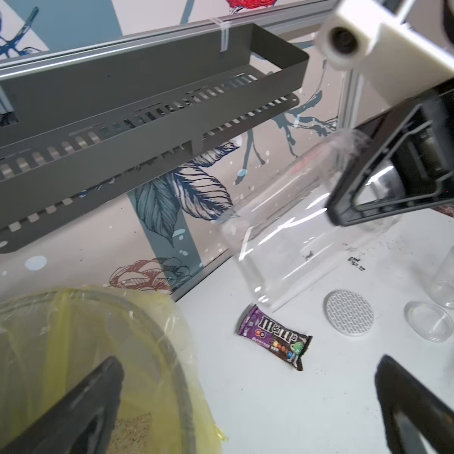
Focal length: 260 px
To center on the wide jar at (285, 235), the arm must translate right.
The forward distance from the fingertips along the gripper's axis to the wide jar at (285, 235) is 8 cm.
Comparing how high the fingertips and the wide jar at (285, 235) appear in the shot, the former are lower.
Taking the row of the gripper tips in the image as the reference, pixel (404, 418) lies below it.
